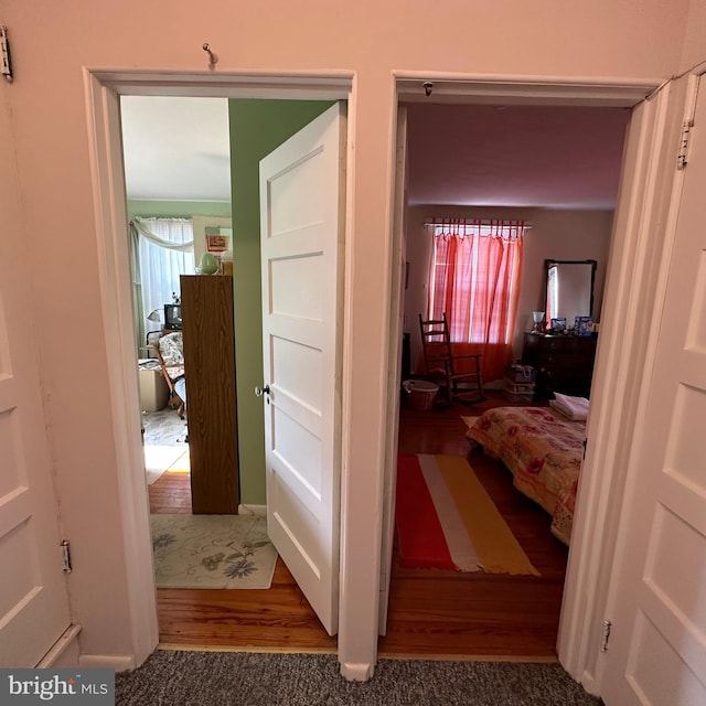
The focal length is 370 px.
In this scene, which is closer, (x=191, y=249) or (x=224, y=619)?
(x=224, y=619)

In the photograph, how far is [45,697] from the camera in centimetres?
114

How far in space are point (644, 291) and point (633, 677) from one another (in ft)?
4.00

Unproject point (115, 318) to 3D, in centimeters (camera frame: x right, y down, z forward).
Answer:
(-77, -11, 120)

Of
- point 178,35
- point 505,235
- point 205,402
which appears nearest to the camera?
point 178,35

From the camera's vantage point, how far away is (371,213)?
112cm

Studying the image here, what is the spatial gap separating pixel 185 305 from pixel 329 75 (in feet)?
4.79

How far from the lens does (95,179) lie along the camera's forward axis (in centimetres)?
112

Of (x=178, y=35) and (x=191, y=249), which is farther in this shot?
(x=191, y=249)

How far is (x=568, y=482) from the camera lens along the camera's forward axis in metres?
2.05

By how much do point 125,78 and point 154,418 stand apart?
11.6ft

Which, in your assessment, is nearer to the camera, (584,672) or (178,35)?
(178,35)

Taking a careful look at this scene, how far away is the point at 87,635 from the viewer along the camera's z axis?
136 centimetres

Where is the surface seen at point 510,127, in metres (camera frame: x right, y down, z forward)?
(1.00, -1.44, 2.38)

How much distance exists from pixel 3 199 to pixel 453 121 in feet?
7.47

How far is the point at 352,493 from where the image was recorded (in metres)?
1.26

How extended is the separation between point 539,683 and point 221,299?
221cm

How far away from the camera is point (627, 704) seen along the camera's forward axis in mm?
1188

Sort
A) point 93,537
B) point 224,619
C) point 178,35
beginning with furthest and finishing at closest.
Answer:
point 224,619 → point 93,537 → point 178,35

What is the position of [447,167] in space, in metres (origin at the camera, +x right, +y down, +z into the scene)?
(0.81, -1.59, 3.19)

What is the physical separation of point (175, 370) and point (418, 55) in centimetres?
373

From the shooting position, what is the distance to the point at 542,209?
4.91 m

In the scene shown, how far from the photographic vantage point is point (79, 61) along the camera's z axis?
107 centimetres
